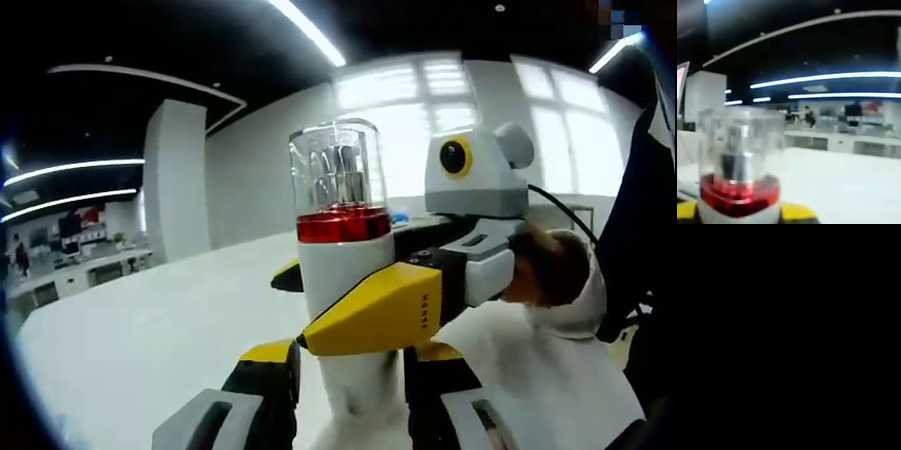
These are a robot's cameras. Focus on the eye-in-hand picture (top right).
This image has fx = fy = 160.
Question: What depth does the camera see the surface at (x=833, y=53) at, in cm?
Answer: 379.3 cm.

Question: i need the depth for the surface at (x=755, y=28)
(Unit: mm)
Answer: 2956 mm.

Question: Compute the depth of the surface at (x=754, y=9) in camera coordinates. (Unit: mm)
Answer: 2367 mm.

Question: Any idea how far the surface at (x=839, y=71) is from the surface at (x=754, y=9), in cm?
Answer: 324.5 cm.

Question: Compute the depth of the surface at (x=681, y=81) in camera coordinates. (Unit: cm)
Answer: 57.4 cm.

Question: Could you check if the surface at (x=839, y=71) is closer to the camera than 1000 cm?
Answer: Yes.

